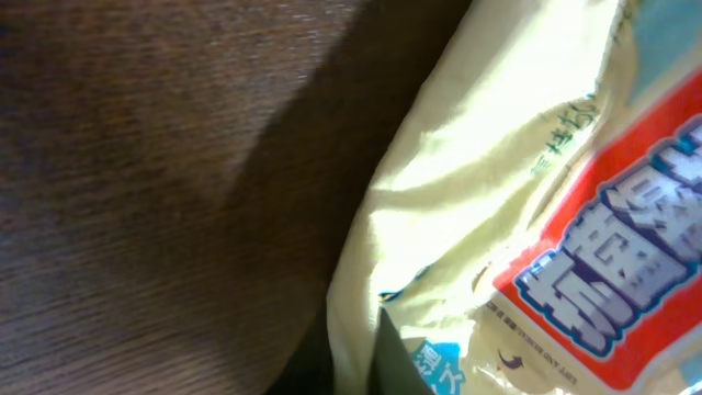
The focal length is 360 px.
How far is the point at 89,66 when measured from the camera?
0.062 m

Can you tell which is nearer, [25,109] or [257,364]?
[25,109]

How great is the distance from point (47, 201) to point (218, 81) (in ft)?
0.128

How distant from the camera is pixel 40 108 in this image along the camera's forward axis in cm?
6.1

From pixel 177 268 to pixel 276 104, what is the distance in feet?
0.140

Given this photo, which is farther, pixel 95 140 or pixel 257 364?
pixel 257 364

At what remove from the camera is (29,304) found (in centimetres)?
7.1

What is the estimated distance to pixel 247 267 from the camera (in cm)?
8.6

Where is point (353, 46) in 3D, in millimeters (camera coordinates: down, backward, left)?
(-33, -78, -1)

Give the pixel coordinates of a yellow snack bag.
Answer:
(495, 165)

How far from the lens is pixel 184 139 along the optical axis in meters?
0.071

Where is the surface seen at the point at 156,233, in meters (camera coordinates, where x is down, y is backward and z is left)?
(0.008, -0.075, 0.041)

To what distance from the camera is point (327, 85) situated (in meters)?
0.078

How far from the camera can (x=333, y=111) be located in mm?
81

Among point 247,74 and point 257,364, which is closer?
point 247,74

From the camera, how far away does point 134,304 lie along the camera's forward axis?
0.079 metres

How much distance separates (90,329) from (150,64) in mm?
58

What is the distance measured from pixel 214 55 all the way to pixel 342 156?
0.035 metres
